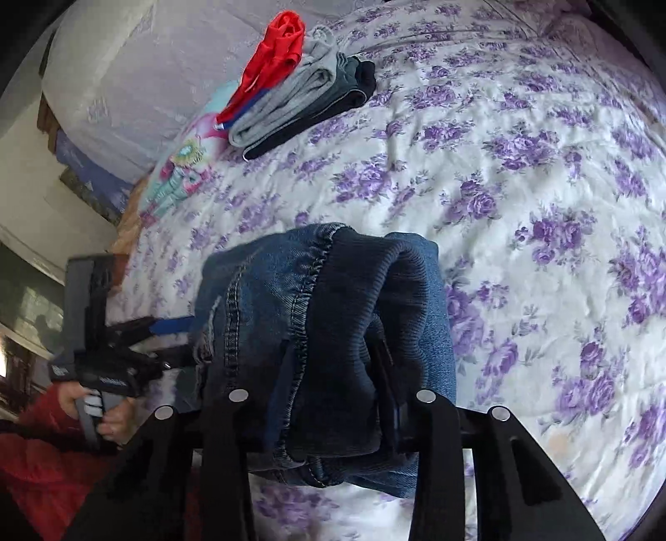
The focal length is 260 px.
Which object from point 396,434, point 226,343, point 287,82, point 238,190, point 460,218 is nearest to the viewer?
point 396,434

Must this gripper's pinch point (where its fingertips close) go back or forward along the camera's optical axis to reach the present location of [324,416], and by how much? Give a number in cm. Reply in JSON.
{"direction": "back", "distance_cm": 3.6}

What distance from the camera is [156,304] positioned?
15.43 inches

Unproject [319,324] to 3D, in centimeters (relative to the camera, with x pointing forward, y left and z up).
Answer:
(10.7, 0.6, -1.8)

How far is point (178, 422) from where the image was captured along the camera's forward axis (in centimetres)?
6.2

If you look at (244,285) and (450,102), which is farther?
(450,102)

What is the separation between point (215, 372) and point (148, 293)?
473 millimetres

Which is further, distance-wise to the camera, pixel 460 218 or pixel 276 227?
pixel 276 227

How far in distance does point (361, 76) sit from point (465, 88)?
7.81 inches

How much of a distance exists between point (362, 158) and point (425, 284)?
0.20 m

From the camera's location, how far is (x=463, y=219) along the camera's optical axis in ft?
0.55

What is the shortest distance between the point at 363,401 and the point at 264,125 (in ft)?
1.49

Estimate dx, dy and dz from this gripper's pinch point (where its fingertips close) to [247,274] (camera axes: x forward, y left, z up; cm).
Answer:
(0.7, 4.9, 4.1)

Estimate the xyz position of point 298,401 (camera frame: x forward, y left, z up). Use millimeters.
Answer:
(101, 15, -51)

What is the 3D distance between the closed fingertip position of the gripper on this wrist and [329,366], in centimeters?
3.0

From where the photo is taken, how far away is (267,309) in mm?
122

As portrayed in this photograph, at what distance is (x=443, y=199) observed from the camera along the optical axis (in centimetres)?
18.4

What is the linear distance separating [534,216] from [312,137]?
1.055 ft

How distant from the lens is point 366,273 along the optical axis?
0.10 meters

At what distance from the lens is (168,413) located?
63 mm

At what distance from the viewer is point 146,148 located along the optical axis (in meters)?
0.81

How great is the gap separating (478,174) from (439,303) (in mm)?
133

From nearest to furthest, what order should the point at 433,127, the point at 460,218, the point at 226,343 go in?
the point at 226,343 < the point at 460,218 < the point at 433,127

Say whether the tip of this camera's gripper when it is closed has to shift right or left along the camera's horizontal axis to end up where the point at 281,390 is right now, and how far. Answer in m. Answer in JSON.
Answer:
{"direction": "left", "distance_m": 0.020}

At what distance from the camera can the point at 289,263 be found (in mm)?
128

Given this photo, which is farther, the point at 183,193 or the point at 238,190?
the point at 183,193

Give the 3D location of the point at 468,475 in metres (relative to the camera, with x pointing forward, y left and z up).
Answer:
(0.095, -0.073, -0.104)
